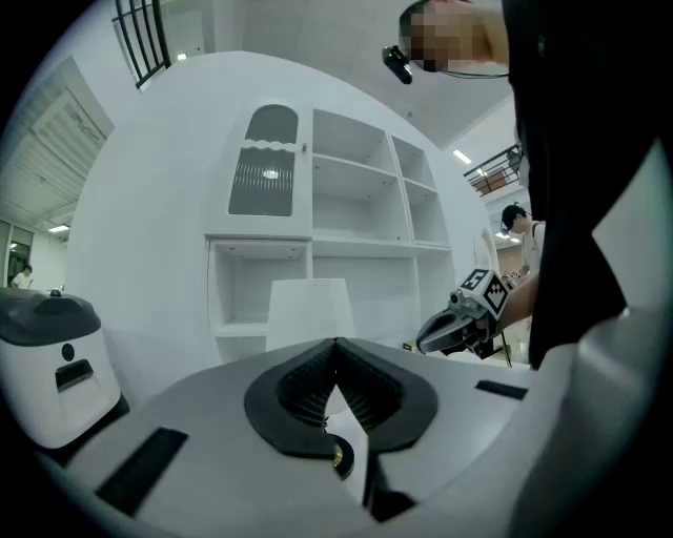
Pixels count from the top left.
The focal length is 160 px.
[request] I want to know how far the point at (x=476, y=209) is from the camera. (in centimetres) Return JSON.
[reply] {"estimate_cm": 124.1}
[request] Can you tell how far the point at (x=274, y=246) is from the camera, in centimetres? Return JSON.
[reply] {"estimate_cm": 42.7}
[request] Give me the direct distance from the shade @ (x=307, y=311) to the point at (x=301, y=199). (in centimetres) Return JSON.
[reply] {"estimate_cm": 36.1}
